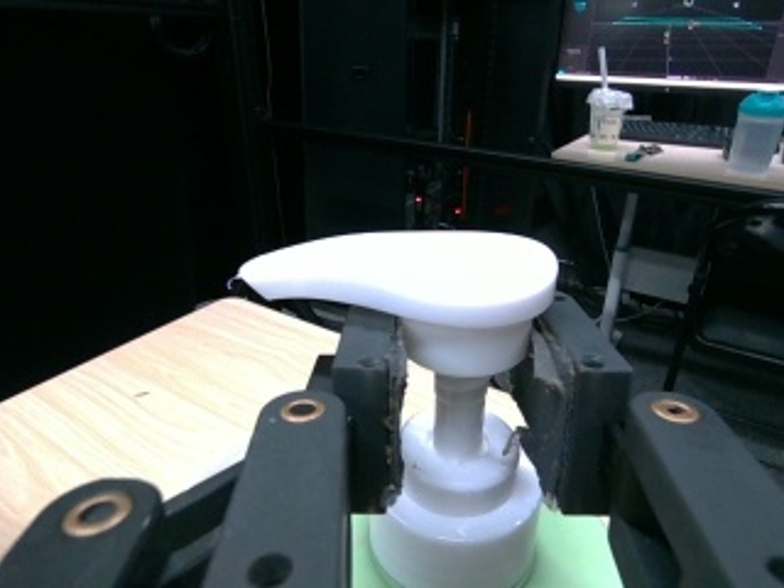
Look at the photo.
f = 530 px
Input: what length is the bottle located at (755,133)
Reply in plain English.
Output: The maximum extent of the bottle located at (755,133) is roughly 145 millimetres.
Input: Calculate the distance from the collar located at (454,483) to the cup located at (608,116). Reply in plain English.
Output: The estimated distance from the cup located at (608,116) to the collar located at (454,483) is 1281 millimetres.
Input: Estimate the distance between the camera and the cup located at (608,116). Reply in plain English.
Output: From the viewpoint of this photo, the cup located at (608,116) is 1228 millimetres away.
